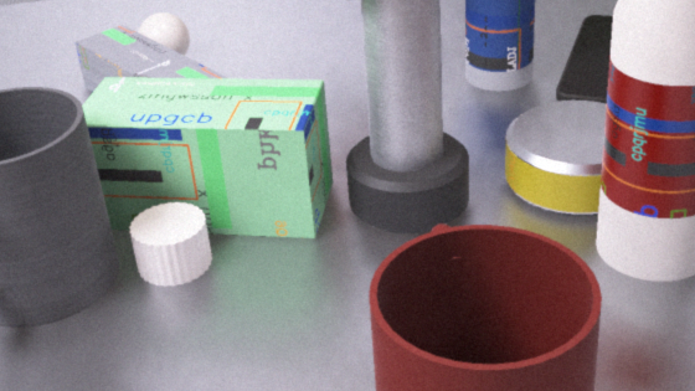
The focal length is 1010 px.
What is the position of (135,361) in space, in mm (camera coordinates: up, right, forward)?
(-84, -107, 509)

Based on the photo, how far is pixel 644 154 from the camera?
0.497 m

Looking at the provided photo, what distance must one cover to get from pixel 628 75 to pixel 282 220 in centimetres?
21.1

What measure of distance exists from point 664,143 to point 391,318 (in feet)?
0.550

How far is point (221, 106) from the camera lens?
57.7 cm

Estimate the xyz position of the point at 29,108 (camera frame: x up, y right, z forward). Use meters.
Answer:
(0.048, -0.177, 0.558)

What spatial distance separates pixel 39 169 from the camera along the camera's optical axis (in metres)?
0.495

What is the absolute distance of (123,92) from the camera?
0.600 metres

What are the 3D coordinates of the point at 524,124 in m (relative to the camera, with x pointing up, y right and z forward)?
(0.043, 0.107, 0.612)

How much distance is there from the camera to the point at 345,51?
0.799m

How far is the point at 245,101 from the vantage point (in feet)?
1.902

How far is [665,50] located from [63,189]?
30.0 cm

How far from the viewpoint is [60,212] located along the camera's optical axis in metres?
0.513

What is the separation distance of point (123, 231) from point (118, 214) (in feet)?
0.040

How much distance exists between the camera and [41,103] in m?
0.555

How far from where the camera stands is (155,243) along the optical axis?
1.791 ft
